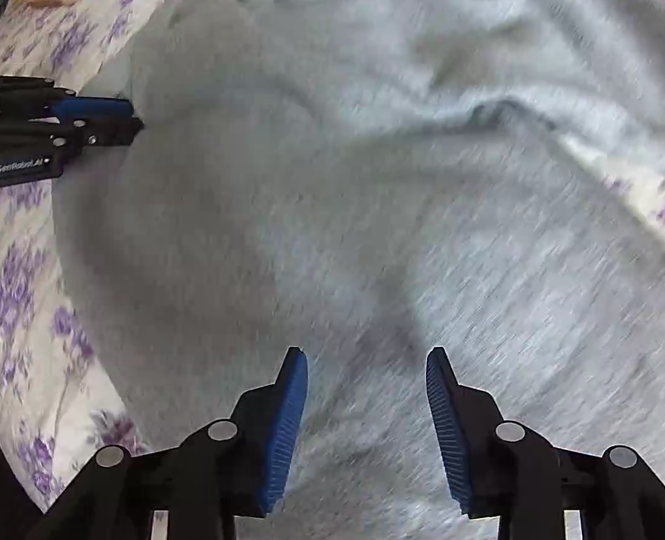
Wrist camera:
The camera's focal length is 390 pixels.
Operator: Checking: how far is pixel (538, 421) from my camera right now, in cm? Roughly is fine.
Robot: 12 cm
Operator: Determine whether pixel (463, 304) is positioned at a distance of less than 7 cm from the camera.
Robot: no
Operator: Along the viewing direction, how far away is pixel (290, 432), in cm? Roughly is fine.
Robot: 9 cm
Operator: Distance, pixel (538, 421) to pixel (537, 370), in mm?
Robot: 20 mm
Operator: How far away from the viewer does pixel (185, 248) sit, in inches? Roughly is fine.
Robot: 7 in
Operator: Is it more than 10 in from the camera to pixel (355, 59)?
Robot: no
